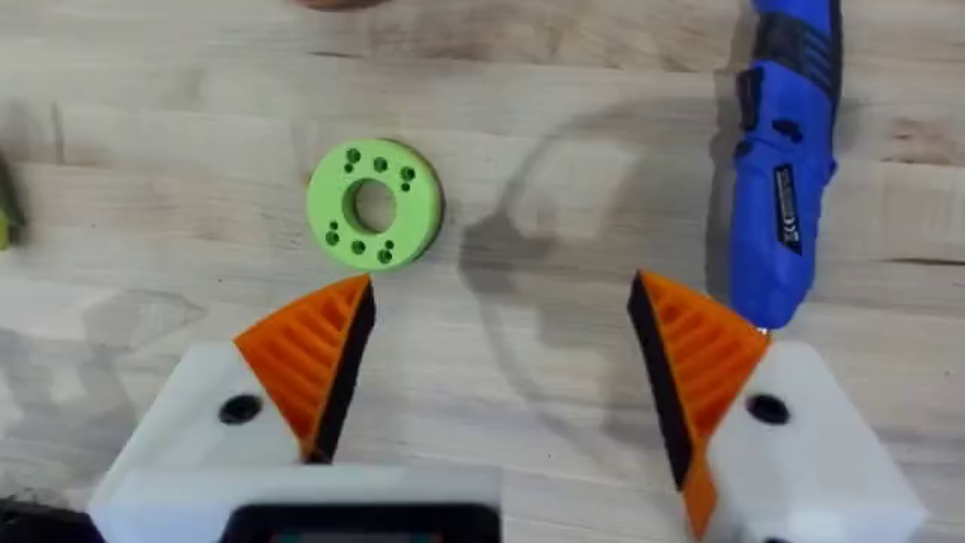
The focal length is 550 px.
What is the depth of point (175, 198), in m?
0.405
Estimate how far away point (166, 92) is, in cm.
39.4
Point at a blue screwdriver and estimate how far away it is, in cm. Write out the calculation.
Position in the image: (784, 151)
Edge pixels: (734, 162), (835, 166)
Apparent size = √((835 − 734)² + (166 − 162)²) = 101 px
True size ≈ 5.4 cm
Distance = focal length × true size ÷ apparent size = 550 × 5.4 ÷ 101 = 29.4 cm
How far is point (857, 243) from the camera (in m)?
0.342
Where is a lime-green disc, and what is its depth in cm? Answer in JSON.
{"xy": [374, 204], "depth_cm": 38.2}
